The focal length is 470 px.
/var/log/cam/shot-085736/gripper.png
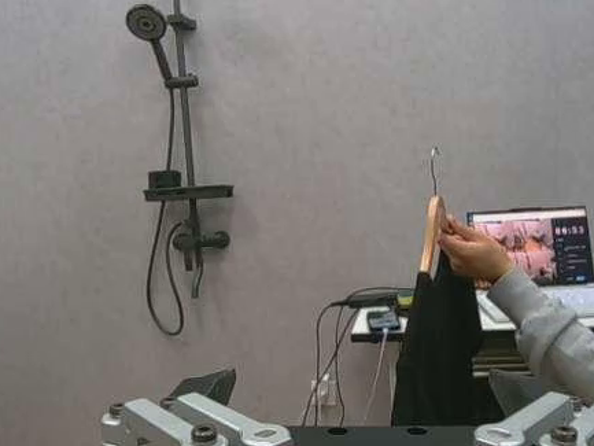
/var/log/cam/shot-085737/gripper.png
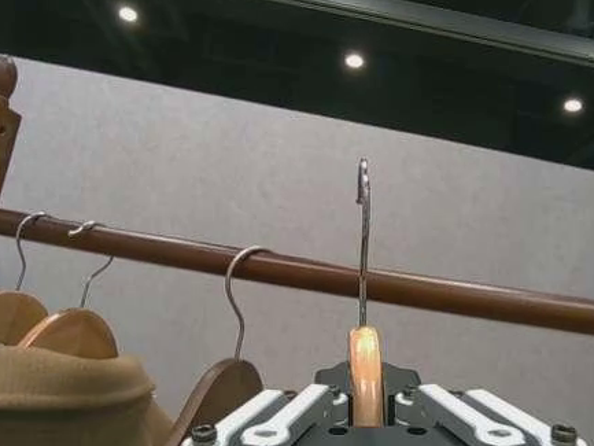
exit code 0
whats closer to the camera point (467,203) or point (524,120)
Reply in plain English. The nearer one is point (467,203).
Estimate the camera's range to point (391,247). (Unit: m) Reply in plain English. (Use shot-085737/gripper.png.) That's 0.9m.
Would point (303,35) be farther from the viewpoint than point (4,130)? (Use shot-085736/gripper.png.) No.
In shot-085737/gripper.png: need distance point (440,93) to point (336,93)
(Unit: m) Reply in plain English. roughly 0.7m
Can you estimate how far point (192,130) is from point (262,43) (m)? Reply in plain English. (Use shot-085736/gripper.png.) Estimated: 0.4m.
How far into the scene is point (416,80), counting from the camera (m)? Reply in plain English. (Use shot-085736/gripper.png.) That's 1.5m.
